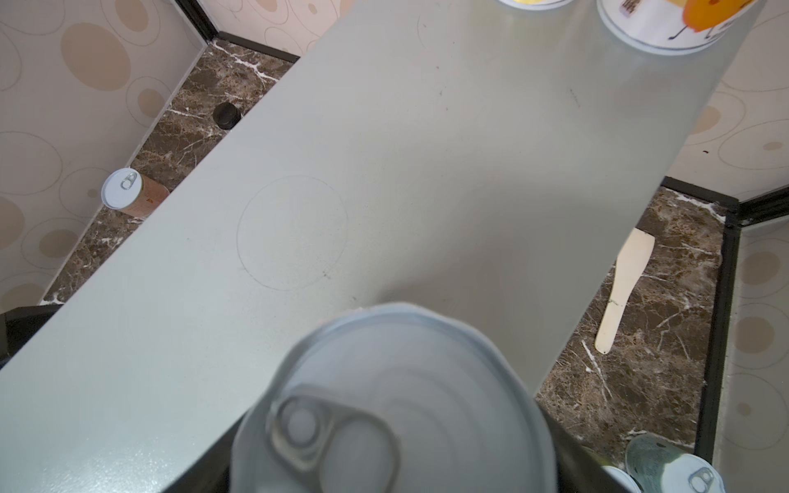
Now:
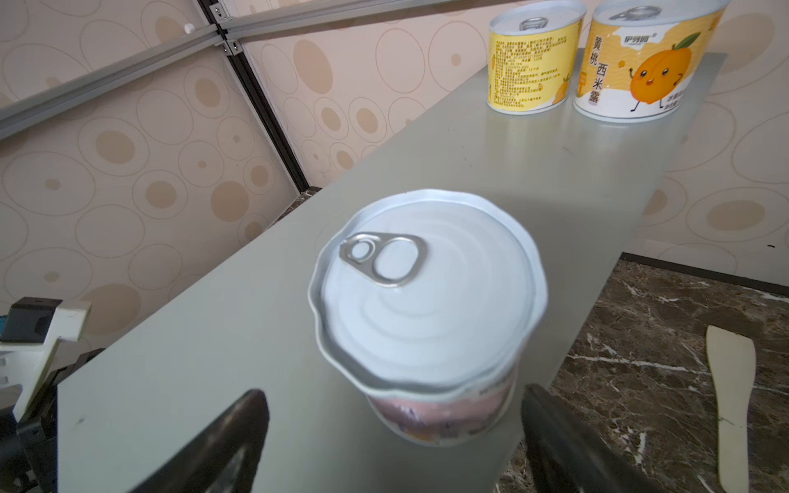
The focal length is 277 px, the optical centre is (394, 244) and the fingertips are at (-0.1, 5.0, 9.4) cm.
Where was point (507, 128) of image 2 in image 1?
[503, 29]
